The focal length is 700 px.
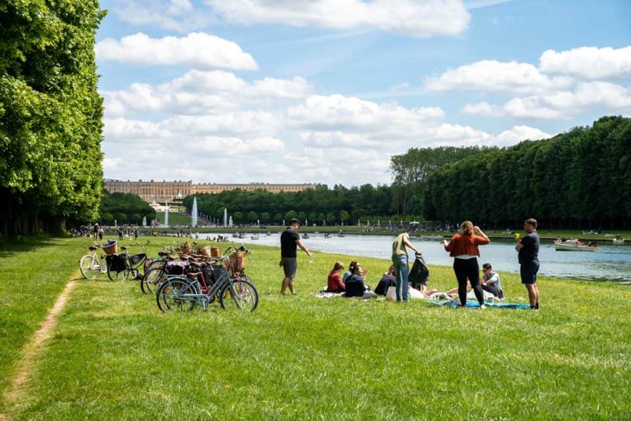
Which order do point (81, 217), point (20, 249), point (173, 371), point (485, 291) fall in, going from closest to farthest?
point (173, 371)
point (485, 291)
point (20, 249)
point (81, 217)

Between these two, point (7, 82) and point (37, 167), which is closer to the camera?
point (7, 82)

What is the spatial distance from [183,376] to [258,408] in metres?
1.87

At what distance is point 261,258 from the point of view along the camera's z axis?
44.1 meters

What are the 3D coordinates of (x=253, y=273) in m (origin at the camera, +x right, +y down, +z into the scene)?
(-2.59, 2.65, 29.39)

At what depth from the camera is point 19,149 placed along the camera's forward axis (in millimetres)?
28109

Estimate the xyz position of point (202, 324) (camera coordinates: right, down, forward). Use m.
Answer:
(-2.23, 2.25, 13.87)

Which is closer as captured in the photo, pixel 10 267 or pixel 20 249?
pixel 10 267

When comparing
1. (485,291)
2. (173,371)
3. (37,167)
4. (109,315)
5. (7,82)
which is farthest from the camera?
(37,167)

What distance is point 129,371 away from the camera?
10180 millimetres

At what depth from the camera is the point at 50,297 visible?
1908 cm

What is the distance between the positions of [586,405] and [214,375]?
192 inches

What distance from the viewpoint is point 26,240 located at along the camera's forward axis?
2032 inches

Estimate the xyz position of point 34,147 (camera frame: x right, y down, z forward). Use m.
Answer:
(-11.62, -2.60, 29.08)

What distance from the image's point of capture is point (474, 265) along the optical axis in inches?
647

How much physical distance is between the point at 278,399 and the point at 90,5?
31378mm

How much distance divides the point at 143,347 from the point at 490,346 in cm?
577

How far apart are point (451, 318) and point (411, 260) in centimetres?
4921

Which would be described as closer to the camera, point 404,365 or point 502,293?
point 404,365

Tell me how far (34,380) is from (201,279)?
253 inches

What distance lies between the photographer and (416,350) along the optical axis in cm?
1122

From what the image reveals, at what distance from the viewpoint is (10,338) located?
13.0m

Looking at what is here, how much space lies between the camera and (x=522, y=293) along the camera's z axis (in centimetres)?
2448
